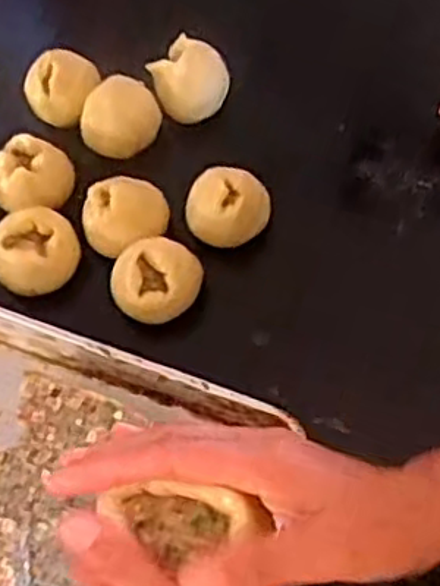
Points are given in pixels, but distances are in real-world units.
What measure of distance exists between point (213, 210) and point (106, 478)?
433 millimetres

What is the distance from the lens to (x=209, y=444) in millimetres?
336

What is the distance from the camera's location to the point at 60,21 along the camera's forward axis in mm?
1047

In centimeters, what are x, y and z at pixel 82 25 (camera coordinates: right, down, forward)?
(-16.6, -32.9, 105.3)

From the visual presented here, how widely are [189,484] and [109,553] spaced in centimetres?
4.3

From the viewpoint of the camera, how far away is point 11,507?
0.638 m

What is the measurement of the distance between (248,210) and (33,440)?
273 mm

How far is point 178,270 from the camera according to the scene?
28.63 inches

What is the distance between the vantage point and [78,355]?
72.3 centimetres

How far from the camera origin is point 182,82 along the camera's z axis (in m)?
0.820

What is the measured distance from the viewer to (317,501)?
0.327 meters

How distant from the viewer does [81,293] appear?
2.604 feet

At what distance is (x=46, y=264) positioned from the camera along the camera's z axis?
29.49 inches

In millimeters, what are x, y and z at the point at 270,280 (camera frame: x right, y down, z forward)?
(52, -12, 832)

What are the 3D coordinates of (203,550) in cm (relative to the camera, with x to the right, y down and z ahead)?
(-0.7, 10.6, 33.4)
